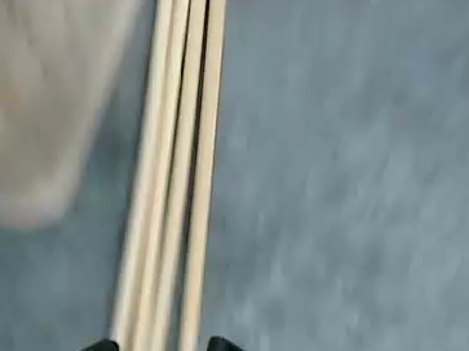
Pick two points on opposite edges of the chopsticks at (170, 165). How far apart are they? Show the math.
Actual span ≈ 2.8 cm
Edges: (137, 163), (213, 169)
Span in pixels = √((213 − 137)² + (169 − 163)²) = 76 px
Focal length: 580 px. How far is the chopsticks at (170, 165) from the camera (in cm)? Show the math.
Distance from the camera = focal length × actual span ÷ span in pixels = 580 × 2.8 ÷ 76 = 21.4 cm
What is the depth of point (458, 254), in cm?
21.4
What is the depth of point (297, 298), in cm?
21.3
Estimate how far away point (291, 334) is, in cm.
21.3
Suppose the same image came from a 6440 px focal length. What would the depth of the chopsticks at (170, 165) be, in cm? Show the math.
Distance from the camera = focal length × actual span ÷ span in pixels = 6440 × 2.8 ÷ 76 = 237.3 cm
